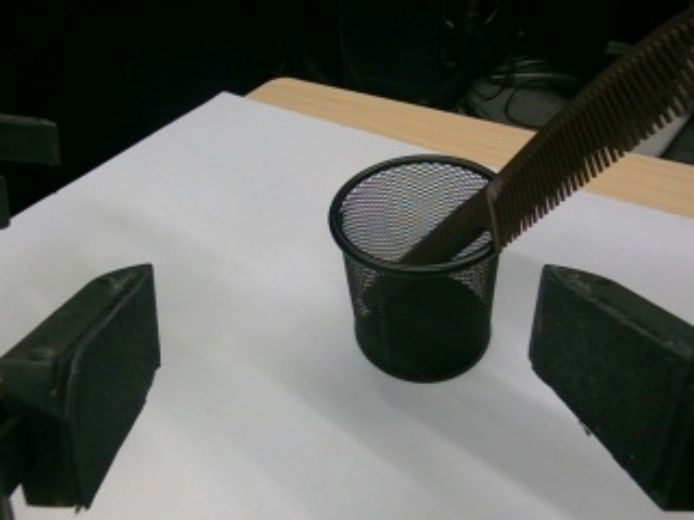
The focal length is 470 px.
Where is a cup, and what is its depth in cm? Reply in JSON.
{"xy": [419, 304], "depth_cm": 22.4}
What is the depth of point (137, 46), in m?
1.260
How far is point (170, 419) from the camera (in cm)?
28.4
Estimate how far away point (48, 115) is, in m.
1.156
